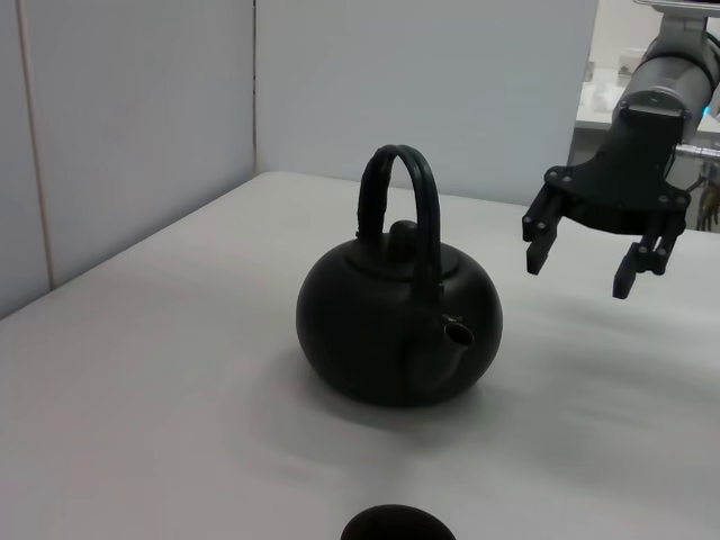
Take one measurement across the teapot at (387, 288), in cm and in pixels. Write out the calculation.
Real size ≈ 11.5 cm
Edge pixels: (299, 337), (458, 250)
Size in the image = √((458 − 299)² + (337 − 250)²) = 181 px
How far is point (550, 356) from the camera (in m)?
0.505
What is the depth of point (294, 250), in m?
0.671
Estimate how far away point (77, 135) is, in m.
0.564
